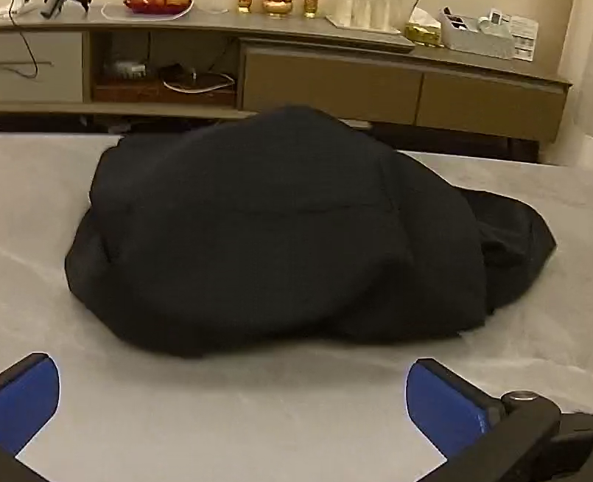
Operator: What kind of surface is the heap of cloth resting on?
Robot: It is resting on a pale, smooth surface with faint marble-like veining.
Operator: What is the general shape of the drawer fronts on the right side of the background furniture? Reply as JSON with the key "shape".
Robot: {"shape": "rectangular"}
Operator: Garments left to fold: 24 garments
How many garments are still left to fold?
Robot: 24 garments
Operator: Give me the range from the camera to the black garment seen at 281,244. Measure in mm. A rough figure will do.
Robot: 384 mm
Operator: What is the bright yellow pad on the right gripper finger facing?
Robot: The pad is blue, not yellow; it faces inward.
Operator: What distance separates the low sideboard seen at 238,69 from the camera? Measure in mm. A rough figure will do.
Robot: 1628 mm
